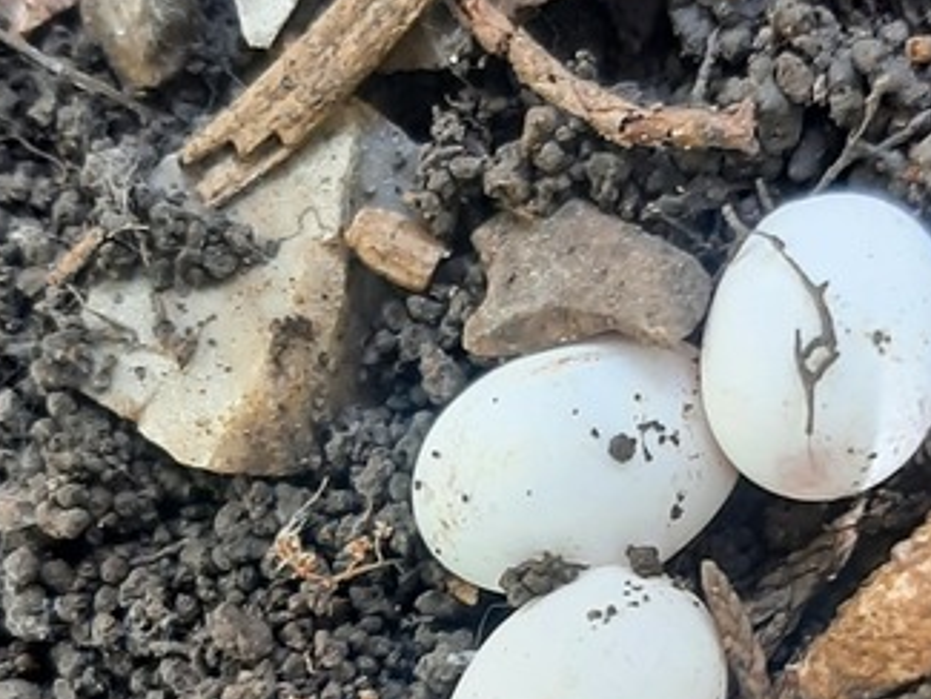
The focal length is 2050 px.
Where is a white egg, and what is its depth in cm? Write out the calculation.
Position in the image: (571, 459)
Opposite edges: (413, 505), (706, 422)
Apparent size = sqrt((706 - 413)^2 + (505 - 422)^2) = 305 px
Actual size: about 1.3 cm
Distance from the camera = focal length * actual size / apparent size = 2050 * 1.3 / 305 = 8.7 cm
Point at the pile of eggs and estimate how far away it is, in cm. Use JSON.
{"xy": [648, 494], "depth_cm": 9.1}
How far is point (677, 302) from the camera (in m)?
0.093
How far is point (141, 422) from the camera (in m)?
0.101
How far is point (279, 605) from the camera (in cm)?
9.9
